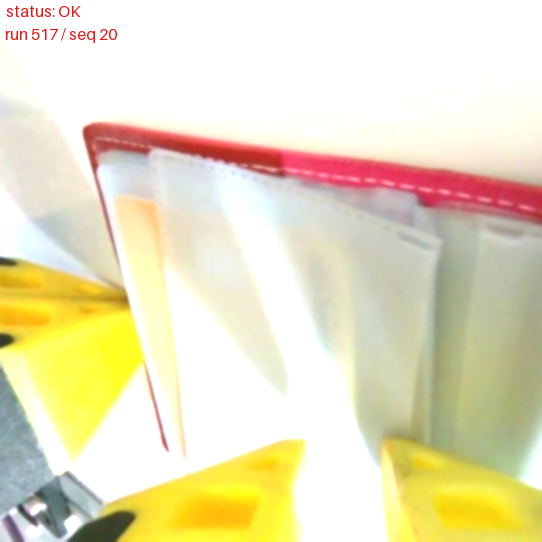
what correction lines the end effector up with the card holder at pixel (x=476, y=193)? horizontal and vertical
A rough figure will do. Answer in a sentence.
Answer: To center the card holder at pixel (x=476, y=193) on the tool axis, the gripper moves 18 millimetres right and 55 millimetres up.
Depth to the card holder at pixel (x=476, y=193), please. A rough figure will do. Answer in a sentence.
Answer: From the lens, the card holder at pixel (x=476, y=193) is about 66 millimetres away.
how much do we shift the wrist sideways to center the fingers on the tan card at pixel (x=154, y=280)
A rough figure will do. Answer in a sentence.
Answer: In the left-right direction, the tan card at pixel (x=154, y=280) is displaced from the claw by 46 millimetres left.
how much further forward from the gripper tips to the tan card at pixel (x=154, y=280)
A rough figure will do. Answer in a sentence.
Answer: The axial distance from the jaws to the tan card at pixel (x=154, y=280) is 34 millimetres.
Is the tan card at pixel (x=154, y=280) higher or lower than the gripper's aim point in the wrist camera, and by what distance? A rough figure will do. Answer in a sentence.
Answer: In the gripper's frame, the tan card at pixel (x=154, y=280) sits relative to its pointing line, up or down, at 23 millimetres up.
